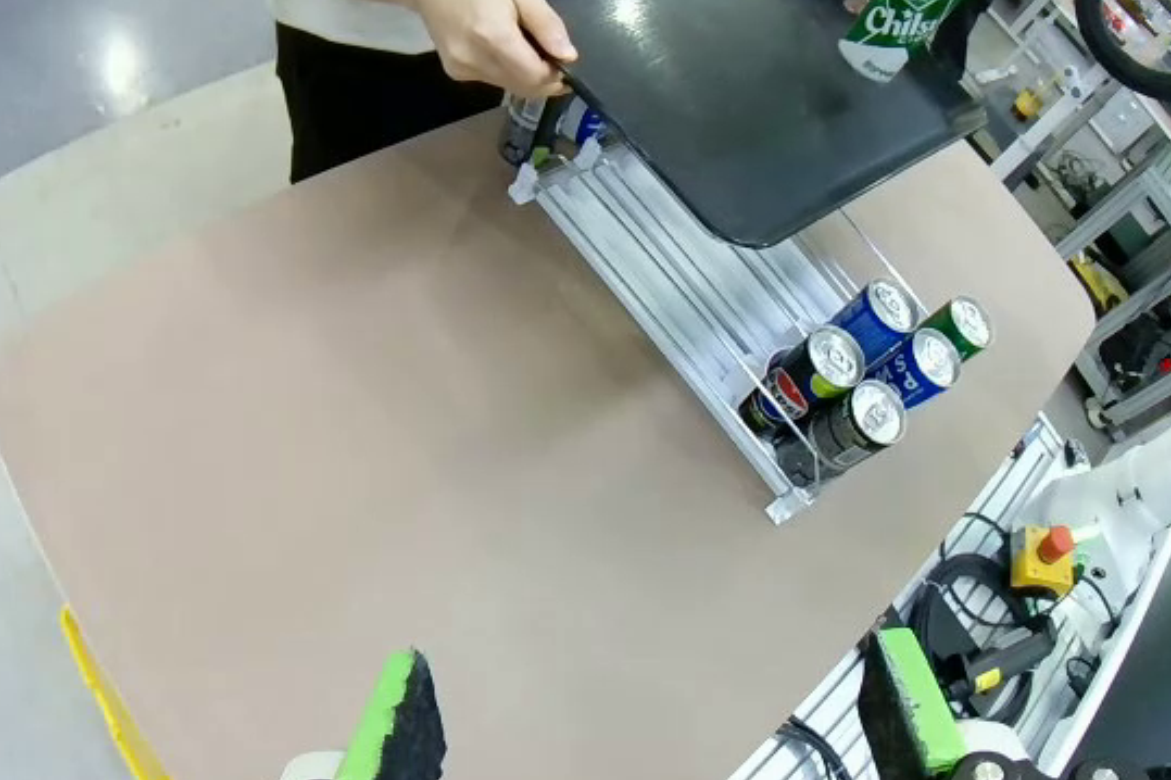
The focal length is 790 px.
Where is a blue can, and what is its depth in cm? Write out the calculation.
Position in the image: (878, 318)
Edge pixels: (856, 295), (898, 342)
Apparent size = √((898 - 856)² + (342 - 295)²) = 63 px
Actual size ≈ 5.0 cm
Distance from the camera = focal length · actual size / apparent size = 790 · 5.0 / 63 = 62.7 cm
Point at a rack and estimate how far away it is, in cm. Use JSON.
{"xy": [718, 307], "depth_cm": 70.5}
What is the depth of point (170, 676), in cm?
45.6
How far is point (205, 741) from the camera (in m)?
0.45
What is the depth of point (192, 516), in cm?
50.1
